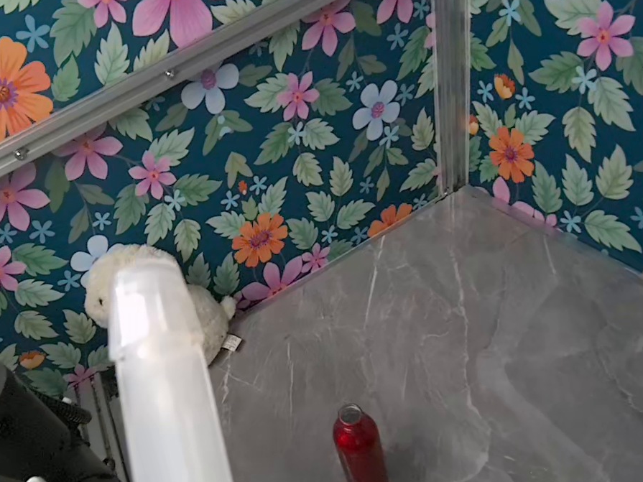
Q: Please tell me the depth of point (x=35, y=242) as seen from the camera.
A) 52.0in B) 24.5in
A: B
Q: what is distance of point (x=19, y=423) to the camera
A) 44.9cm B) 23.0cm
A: B
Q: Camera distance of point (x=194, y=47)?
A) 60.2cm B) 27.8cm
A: A
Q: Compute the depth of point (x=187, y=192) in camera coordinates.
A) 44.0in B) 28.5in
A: B
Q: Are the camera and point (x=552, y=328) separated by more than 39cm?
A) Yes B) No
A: A
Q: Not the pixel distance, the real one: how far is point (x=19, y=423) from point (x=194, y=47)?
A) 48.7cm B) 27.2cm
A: A
